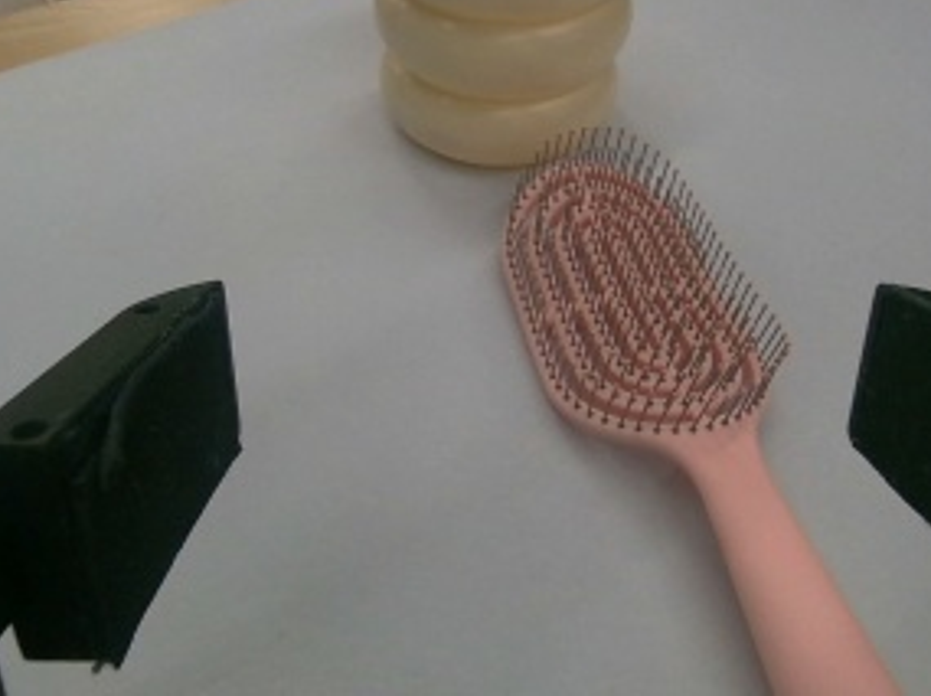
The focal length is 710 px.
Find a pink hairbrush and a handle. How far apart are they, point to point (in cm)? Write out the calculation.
Pink hairbrush: at (654, 338), depth ≈ 23.1 cm
Handle: at (818, 655), depth ≈ 15.9 cm
Offset in the image plane ≈ 7.1 cm
Depth offset = 23.1 - 15.9 = 7.2 cm
Straight-line distance = √(offset in the image plane² + depth offset²) = √(7.1² + 7.2²) = 10.1 cm
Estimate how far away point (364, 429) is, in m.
0.22
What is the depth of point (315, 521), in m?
0.20
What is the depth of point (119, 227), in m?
0.28
